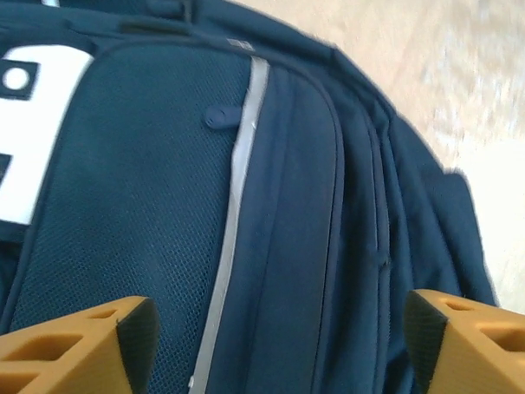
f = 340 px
Q: For the fingers to point straight at the backpack at <203, 161>, how much horizontal and vertical travel is needed?
A: Left by 0.040 m; up by 0.005 m
Q: How far must the jaws travel forward to reach the level of the backpack at <203, 161>?
A: ~0.095 m
